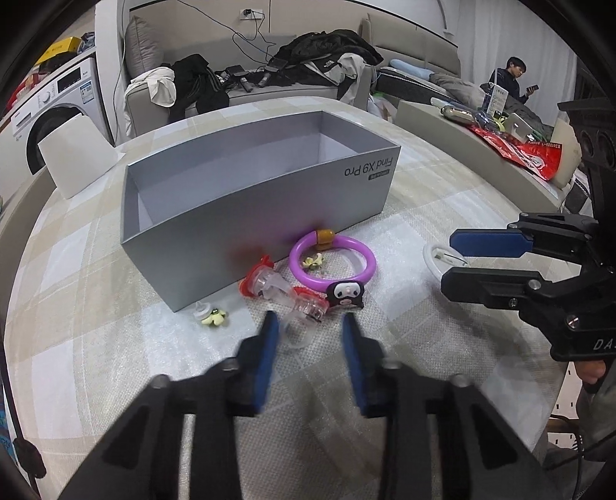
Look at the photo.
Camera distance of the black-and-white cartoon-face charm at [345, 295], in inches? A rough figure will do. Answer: approx. 5 inches
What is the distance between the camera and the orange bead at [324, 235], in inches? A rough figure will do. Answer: approx. 6 inches
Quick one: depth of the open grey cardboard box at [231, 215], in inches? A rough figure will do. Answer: approx. 4 inches
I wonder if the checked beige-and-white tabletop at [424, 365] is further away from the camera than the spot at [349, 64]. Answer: no
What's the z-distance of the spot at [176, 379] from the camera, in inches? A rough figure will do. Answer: approx. 4 inches
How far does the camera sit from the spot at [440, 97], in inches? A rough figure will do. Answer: approx. 48 inches
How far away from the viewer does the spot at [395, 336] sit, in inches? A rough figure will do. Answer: approx. 5 inches
